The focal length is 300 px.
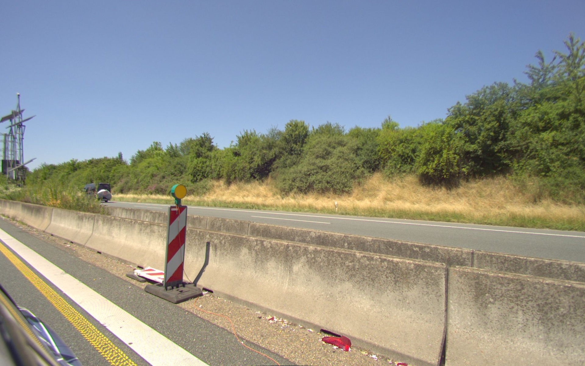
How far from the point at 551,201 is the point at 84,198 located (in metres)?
24.9

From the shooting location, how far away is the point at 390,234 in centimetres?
1149

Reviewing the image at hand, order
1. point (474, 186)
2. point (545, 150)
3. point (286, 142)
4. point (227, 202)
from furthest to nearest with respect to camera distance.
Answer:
1. point (286, 142)
2. point (227, 202)
3. point (474, 186)
4. point (545, 150)

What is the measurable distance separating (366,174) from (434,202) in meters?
7.62

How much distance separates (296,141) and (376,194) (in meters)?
13.5

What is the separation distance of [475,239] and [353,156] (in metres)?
20.2

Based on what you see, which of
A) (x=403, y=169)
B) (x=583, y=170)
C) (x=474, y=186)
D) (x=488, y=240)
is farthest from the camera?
(x=403, y=169)

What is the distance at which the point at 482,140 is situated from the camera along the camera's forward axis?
75.1 feet

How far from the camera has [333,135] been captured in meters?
35.0

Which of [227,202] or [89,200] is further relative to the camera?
[227,202]

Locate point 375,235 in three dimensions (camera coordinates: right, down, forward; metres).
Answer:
(3.13, 1.87, 10.86)

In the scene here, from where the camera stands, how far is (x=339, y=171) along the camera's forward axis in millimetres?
29542

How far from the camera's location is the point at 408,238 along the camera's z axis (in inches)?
410

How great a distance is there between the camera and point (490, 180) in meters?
22.5

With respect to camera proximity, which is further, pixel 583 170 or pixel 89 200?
pixel 583 170

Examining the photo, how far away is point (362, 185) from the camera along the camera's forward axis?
28.4 m

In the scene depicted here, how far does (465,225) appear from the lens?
1633 cm

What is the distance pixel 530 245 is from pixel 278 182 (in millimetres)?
27452

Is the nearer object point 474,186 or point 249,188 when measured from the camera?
point 474,186

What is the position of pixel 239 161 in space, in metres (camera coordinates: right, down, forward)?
(-6.86, -2.73, 42.62)

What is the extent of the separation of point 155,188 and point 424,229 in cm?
4682

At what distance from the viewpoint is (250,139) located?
147 feet

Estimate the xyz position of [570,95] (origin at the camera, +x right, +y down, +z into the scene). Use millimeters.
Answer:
(19760, -5866, 21238)
